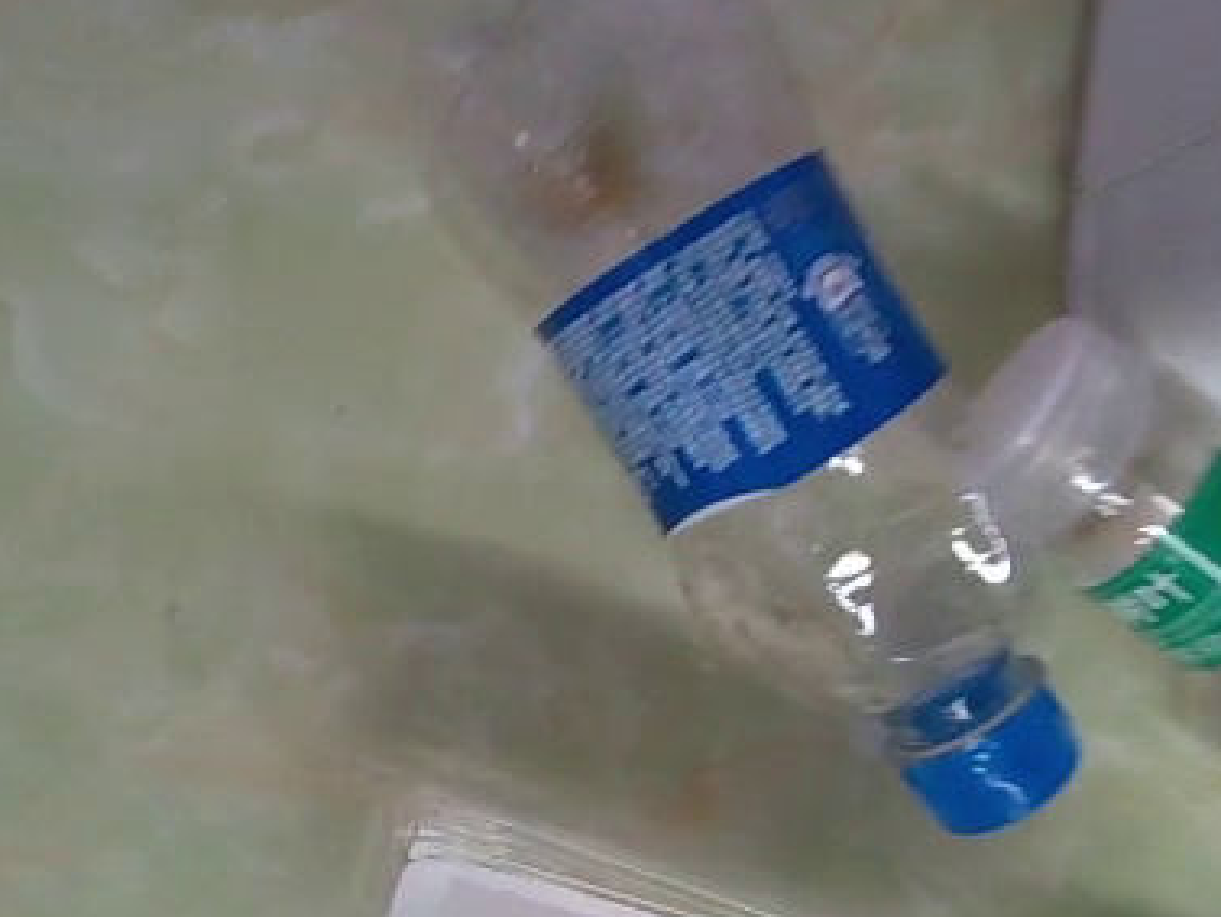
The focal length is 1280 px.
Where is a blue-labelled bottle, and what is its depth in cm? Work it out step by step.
Pixel: (856, 536)
Edges: (626, 466), (914, 319)
Apparent size = √((914 - 626)² + (466 - 319)²) = 323 px
True size ≈ 5.1 cm
Depth = focal length × true size / apparent size = 1280 × 5.1 / 323 = 20.2 cm
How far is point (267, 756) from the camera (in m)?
0.23
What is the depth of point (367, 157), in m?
0.23
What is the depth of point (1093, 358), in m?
0.22
